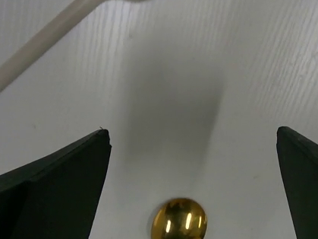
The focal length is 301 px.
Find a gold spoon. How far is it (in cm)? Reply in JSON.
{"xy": [177, 226], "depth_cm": 21.7}
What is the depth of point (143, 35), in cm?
18.8
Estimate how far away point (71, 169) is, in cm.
10.6
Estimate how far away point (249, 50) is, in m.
0.195
